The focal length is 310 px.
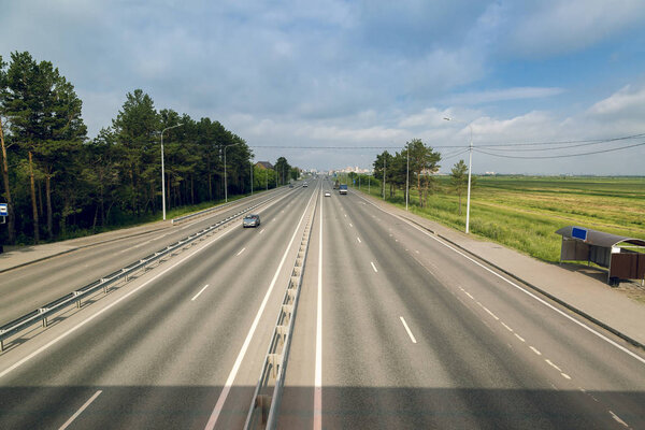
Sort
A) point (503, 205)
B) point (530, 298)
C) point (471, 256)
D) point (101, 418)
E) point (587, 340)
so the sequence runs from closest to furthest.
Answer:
point (101, 418) < point (587, 340) < point (530, 298) < point (471, 256) < point (503, 205)

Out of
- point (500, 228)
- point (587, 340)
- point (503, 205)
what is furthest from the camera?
point (503, 205)

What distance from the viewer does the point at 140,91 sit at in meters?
44.4

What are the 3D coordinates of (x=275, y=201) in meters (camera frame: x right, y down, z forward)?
(-9.26, -2.66, 61.88)

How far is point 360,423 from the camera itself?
639 cm

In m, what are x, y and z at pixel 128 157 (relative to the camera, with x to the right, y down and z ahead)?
(-24.47, -7.25, 39.41)

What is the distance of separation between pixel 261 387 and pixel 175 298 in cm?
775

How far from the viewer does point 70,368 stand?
8.26 m

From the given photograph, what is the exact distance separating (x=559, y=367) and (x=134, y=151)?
44621mm

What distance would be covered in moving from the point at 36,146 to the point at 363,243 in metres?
27.5

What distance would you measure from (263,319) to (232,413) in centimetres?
460

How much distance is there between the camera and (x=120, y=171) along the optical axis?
40.0 m

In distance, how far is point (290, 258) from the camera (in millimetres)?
19797

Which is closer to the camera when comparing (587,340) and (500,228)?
(587,340)

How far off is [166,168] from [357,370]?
1763 inches

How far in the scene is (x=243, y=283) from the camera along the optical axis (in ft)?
49.6

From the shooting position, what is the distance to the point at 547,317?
1173cm

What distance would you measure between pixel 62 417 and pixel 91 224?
4069cm

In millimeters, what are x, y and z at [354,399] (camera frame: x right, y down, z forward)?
(720, 4188, 7098)

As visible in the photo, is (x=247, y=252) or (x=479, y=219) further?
(x=479, y=219)

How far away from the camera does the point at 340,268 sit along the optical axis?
17922 mm

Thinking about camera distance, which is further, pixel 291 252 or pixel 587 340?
pixel 291 252

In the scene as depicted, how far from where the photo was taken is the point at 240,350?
9125 millimetres
